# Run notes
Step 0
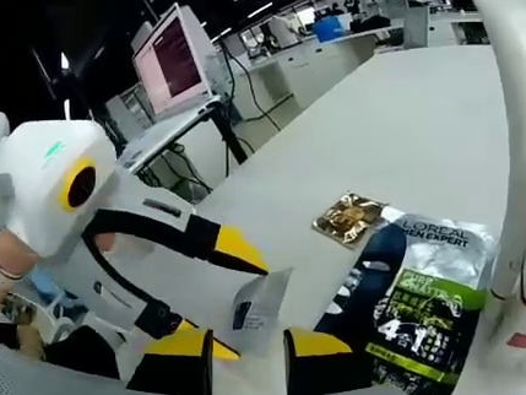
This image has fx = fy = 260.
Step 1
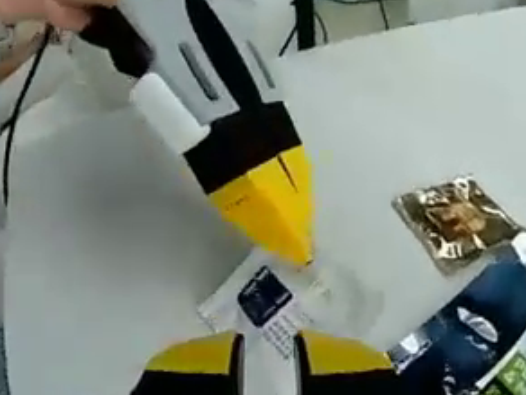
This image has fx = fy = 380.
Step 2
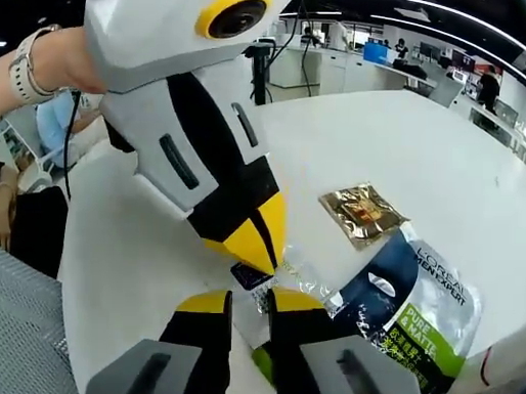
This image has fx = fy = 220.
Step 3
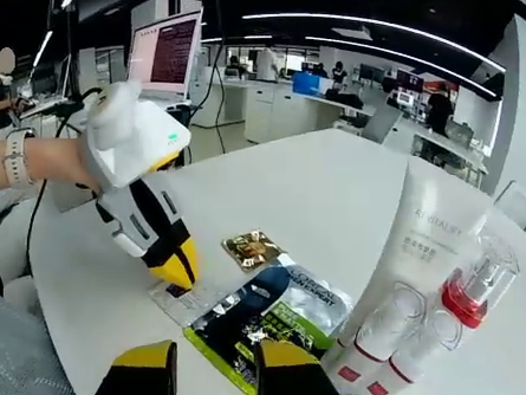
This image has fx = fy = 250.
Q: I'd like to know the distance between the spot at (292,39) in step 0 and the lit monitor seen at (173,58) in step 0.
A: A straight line from the spot at (292,39) in step 0 to the lit monitor seen at (173,58) in step 0 would be 3867 mm long.
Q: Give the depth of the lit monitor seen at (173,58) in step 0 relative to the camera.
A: The lit monitor seen at (173,58) in step 0 has a depth from the camera of 523 mm.
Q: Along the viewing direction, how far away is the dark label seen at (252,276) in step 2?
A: The distance between the camera and the dark label seen at (252,276) in step 2 comes out to 132 mm.
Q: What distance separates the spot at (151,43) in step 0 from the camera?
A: The spot at (151,43) in step 0 has a depth from the camera of 547 mm.
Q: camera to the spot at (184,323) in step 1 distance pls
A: From the lens, the spot at (184,323) in step 1 is about 174 mm away.
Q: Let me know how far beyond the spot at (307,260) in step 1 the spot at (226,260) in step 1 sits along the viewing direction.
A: Compared with the spot at (307,260) in step 1, the spot at (226,260) in step 1 is farther from the lens by 48 mm.
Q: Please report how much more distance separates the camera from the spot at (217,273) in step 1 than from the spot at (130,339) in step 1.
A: The spot at (217,273) in step 1 is farther from the camera than the spot at (130,339) in step 1 by 28 mm.
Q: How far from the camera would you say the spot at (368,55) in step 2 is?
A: The spot at (368,55) in step 2 is at a depth of 1893 mm.
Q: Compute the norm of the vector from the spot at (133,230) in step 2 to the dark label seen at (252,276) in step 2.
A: The actual distance between the spot at (133,230) in step 2 and the dark label seen at (252,276) in step 2 is close to 109 mm.
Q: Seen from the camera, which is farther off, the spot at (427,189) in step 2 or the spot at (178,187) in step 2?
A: Of the spot at (427,189) in step 2 and the spot at (178,187) in step 2, the one farther from the camera is the spot at (427,189) in step 2.
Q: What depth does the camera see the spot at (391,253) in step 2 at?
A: As far as I can tell, the spot at (391,253) in step 2 is 139 mm from the camera.
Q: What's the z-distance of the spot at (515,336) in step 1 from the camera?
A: Along the camera's viewing axis, the spot at (515,336) in step 1 is 139 mm out.
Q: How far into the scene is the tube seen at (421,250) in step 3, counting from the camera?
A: The image puts the tube seen at (421,250) in step 3 at a depth of 123 mm.
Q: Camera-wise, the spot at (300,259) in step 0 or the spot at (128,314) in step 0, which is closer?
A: Weighing the spot at (300,259) in step 0 against the spot at (128,314) in step 0 for camera distance, the nearer is the spot at (128,314) in step 0.
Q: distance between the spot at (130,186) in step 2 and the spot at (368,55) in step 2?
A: The Euclidean distance from the spot at (130,186) in step 2 to the spot at (368,55) in step 2 measures 2720 mm.
